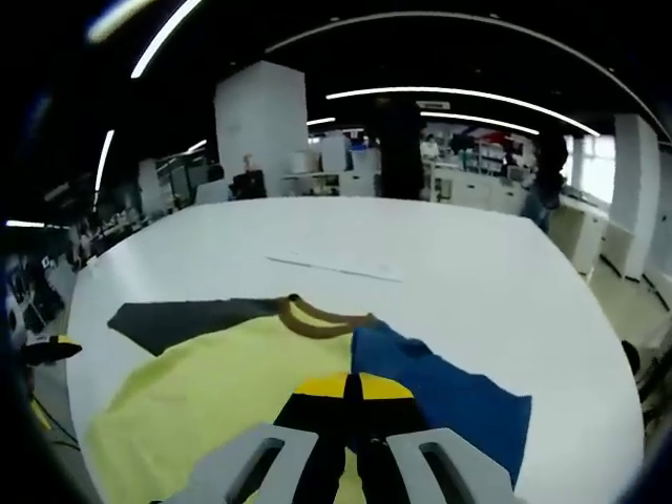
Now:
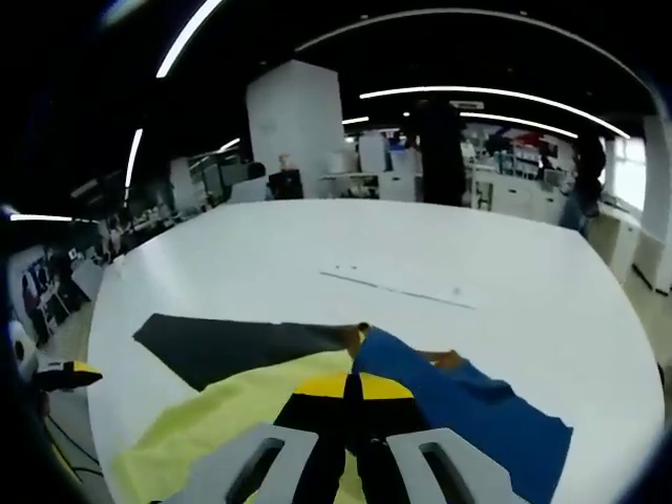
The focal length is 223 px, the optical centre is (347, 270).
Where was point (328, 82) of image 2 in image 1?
[294, 83]
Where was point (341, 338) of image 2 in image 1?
[276, 308]
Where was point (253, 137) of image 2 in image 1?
[219, 138]
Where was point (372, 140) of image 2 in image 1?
[334, 140]
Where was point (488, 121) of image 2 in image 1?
[454, 120]
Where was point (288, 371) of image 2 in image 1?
[231, 333]
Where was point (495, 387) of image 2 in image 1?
[409, 345]
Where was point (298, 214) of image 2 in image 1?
[260, 212]
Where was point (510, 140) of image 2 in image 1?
[475, 138]
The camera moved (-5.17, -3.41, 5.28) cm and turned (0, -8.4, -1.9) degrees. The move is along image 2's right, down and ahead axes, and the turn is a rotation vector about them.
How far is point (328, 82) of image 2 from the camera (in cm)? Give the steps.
Same point in image 1: (294, 83)
Lens distortion: too large to triangulate
Depth by eye ~ 245.0 cm
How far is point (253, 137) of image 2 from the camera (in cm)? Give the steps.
Same point in image 1: (219, 138)
Lens distortion: too large to triangulate
Depth by eye ~ 263.6 cm
